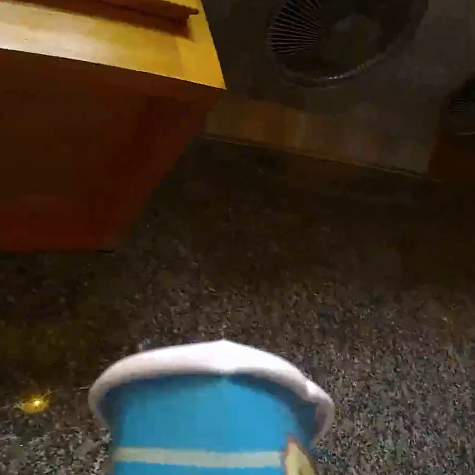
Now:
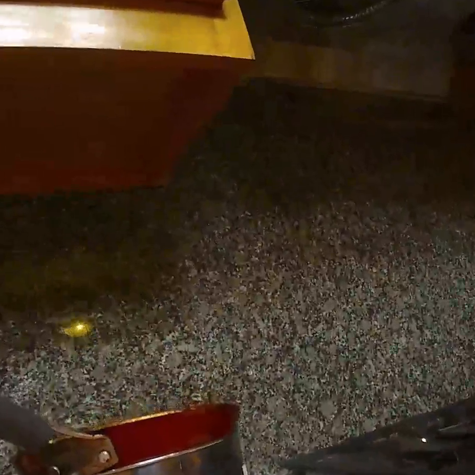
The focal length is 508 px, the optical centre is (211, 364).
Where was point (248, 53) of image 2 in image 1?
[218, 82]
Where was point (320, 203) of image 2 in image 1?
[296, 282]
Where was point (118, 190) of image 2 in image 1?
[55, 252]
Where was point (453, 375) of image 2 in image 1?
out of view
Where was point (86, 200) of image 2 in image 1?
[14, 262]
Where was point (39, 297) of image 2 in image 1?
out of view
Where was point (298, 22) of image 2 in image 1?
[276, 78]
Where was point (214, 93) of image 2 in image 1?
[173, 133]
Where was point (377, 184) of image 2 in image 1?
[358, 264]
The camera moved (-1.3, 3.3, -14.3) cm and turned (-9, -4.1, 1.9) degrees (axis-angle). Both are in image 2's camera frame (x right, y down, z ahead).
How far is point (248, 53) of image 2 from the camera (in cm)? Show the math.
Match in image 1: (218, 82)
Lens distortion: too large to triangulate
Depth by eye ≈ 48.9 cm
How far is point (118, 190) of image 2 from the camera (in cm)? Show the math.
Match in image 1: (55, 252)
Lens distortion: small
With the camera's turn undone = (55, 252) rotated by (9, 4.1, -1.9) degrees = (83, 173)
Parallax in x = 83 - 118 = -35 px
Pixels from centre = 83 - 211 = -128 px
Depth = (focal length × move right - pixels from centre × move ahead) / parallax = (508 × (-1.3) - (-128) × (-14.3)) / (-35) = (-660.4 - 1830.4) / (-35) = -2490.8 / (-35) = 71.2 cm
